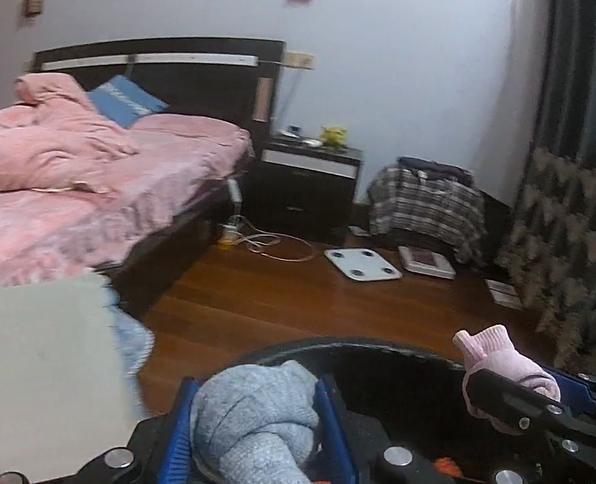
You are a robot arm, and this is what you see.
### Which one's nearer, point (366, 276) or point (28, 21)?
point (366, 276)

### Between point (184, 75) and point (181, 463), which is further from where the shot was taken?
point (184, 75)

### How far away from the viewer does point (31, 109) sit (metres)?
1.20 m

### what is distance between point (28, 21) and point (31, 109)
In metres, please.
1.83 m

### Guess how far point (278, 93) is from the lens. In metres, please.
2.08 m

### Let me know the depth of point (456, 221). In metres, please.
1.90 m

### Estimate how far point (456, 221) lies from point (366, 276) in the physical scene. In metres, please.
0.65 m

